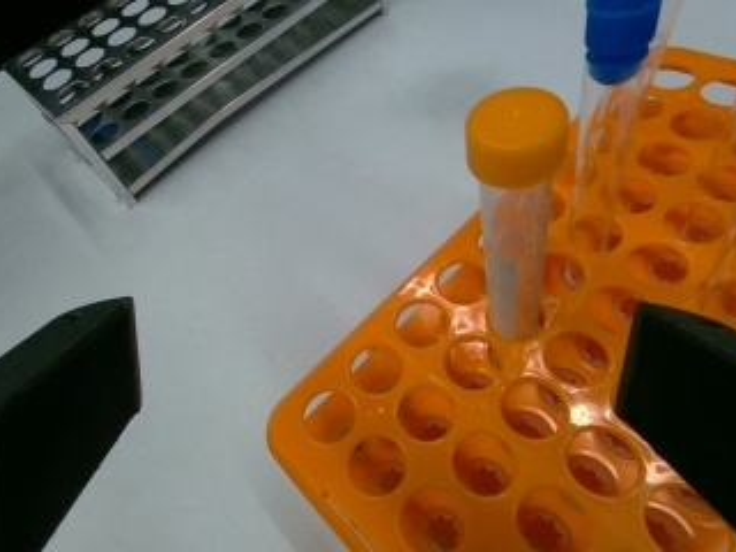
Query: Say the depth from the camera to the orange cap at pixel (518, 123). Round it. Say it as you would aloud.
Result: Four inches.
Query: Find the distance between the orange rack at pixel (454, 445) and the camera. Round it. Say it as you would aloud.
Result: Six inches.
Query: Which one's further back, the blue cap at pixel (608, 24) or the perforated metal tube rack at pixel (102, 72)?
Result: The perforated metal tube rack.
